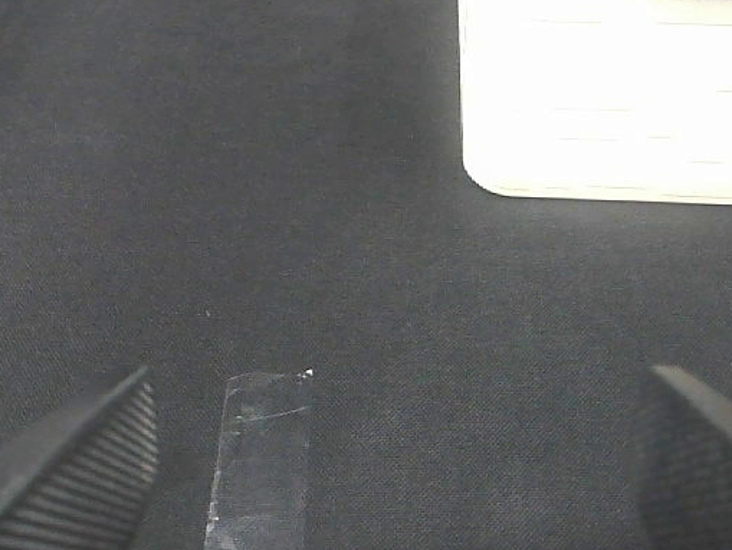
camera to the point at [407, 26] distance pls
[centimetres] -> 58.5 centimetres
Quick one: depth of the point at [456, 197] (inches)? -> 18.6 inches
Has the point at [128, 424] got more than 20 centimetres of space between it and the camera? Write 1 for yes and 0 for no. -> 0
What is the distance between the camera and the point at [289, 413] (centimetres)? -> 38.3 centimetres
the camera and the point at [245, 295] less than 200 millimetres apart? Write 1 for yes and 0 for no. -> 0
